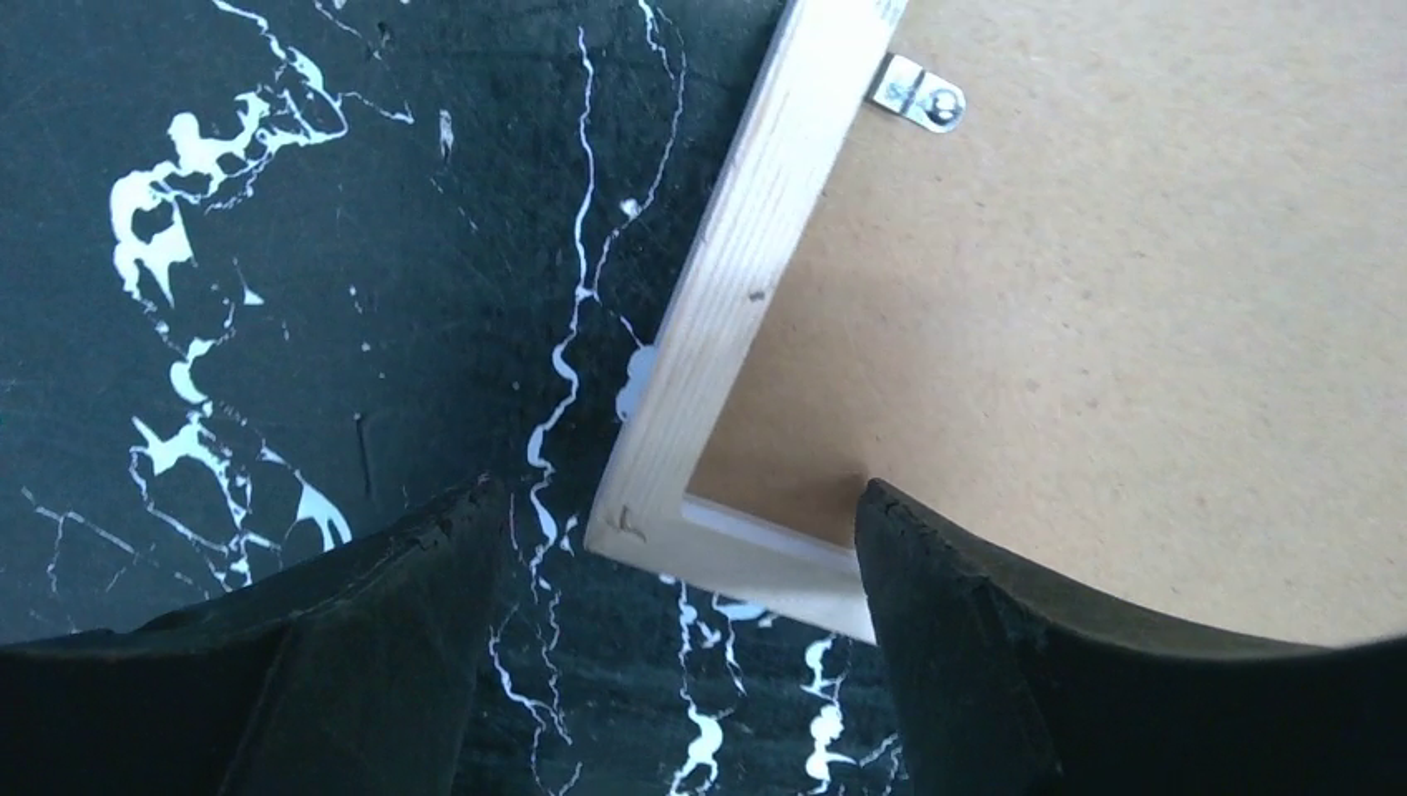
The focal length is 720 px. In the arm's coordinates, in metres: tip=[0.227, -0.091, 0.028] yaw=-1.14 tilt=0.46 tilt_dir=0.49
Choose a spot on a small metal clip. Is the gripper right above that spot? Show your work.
Small metal clip: at (916, 95)
Where the gripper would land: (679, 490)
Offset right in the picture ≈ 0.040 m
Offset up in the picture ≈ 0.076 m
Picture right, in the arm's axes = (cos(yaw), sin(yaw)) = (cos(-1.14), sin(-1.14)) = (0.418, -0.909)
Picture up, in the arm's axes = (-sin(yaw), cos(yaw)) = (0.909, 0.418)
Move = offset right · picture right + offset up · picture up = 0.040 · (0.418, -0.909) + 0.076 · (0.909, 0.418) = (0.086, -0.005) m
Goal = tip + move = (0.227, -0.091) + (0.086, -0.005) = (0.313, -0.096) m
Length of the move = √(0.086² + (-0.005)²) = 0.086 m
Lined up (within 0.02 m)? 0.086 ≥ 0.02, so no
